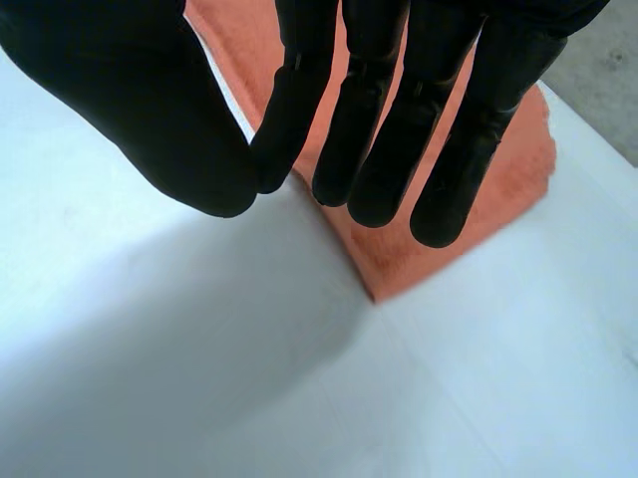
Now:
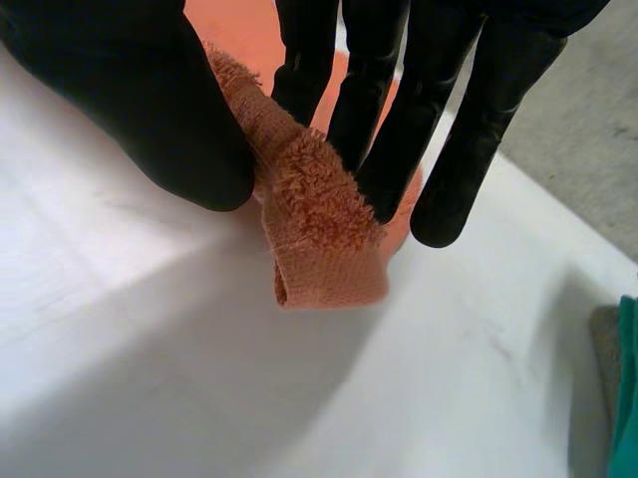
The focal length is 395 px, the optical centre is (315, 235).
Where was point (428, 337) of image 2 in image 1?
[575, 343]
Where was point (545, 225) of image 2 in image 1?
out of view
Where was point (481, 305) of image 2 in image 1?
[617, 320]
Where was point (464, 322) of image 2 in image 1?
[603, 333]
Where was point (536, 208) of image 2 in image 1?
out of view
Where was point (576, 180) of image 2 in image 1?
out of view
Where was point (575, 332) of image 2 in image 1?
out of view
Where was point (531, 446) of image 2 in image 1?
out of view
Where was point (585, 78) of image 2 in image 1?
out of view
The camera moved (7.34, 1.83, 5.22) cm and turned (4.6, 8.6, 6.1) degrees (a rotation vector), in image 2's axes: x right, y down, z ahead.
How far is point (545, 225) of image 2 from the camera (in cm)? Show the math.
Match in image 1: out of view, so can't triangulate
Depth by eye ≈ 43.1 cm
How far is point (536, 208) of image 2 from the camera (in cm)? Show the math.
Match in image 1: out of view, so can't triangulate
Depth by eye ≈ 45.9 cm
